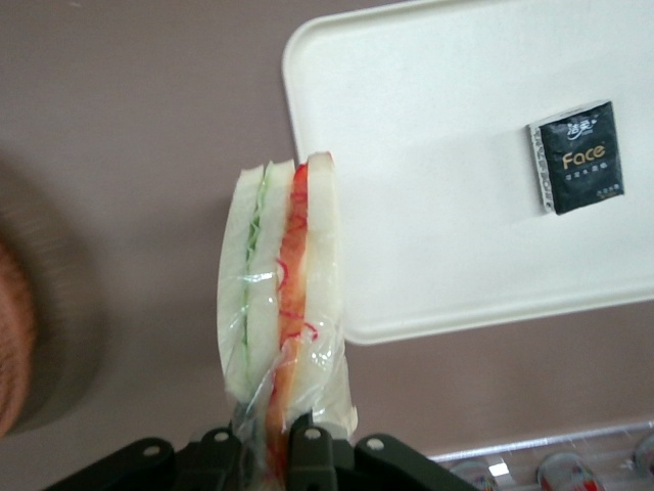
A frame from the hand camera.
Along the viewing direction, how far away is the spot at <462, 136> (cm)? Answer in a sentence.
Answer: From the look of it, the spot at <462, 136> is 32.2 centimetres from the camera.
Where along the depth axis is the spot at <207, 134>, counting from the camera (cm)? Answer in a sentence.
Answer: In camera coordinates, the spot at <207, 134> has a depth of 32.2 centimetres.
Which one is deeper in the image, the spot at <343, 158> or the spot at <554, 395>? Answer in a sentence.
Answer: Of the spot at <554, 395> and the spot at <343, 158>, the camera is farther from the spot at <554, 395>.
